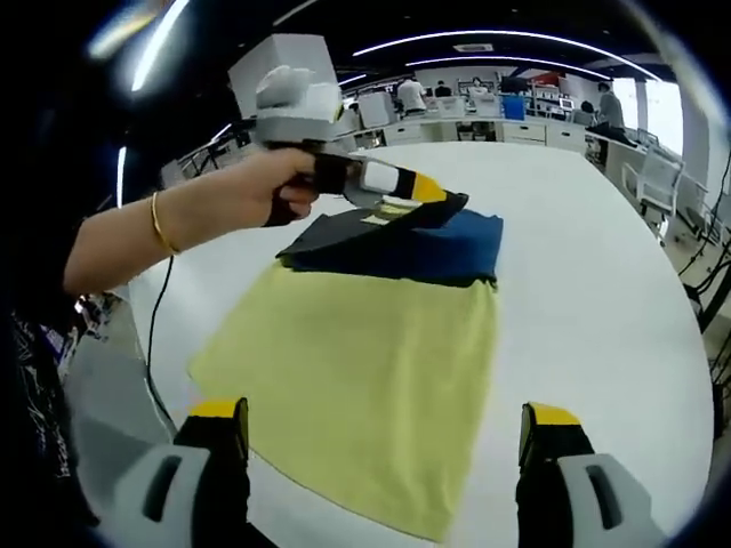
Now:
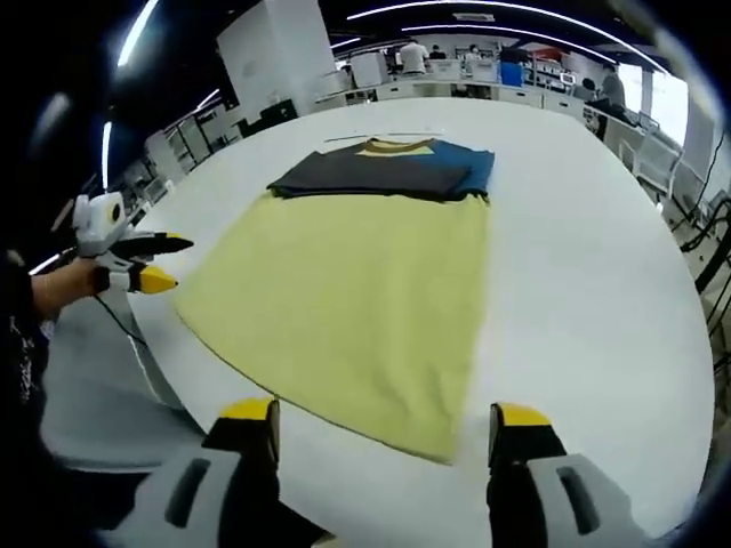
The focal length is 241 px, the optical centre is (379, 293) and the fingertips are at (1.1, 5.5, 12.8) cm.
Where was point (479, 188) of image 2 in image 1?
[487, 273]
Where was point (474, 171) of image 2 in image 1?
[483, 248]
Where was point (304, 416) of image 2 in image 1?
[312, 498]
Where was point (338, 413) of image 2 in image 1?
[343, 498]
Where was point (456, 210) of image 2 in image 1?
[463, 297]
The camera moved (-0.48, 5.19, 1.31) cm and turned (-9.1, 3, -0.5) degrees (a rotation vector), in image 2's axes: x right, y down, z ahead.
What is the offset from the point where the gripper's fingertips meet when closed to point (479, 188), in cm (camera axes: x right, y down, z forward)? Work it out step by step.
Match in image 1: (487, 273)
Lens distortion: too large to triangulate
Depth by eye: about 22.5 cm
Right of the camera: about 10.7 cm
Down from the camera: about -11.2 cm
Offset = (right, down, depth) - fingertips = (10.7, -11.2, 22.5) - (1.1, 5.5, 12.8) = (9.6, -16.7, 9.7) cm
Between the fingers? no
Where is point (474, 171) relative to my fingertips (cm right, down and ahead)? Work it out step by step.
Match in image 1: (483, 248)
Lens distortion: too large to triangulate
Depth by eye: about 25.9 cm
Right of the camera: about 12.0 cm
Down from the camera: about -15.3 cm
Offset = (right, down, depth) - fingertips = (12.0, -15.3, 25.9) - (1.1, 5.5, 12.8) = (10.9, -20.8, 13.1) cm
Between the fingers? no
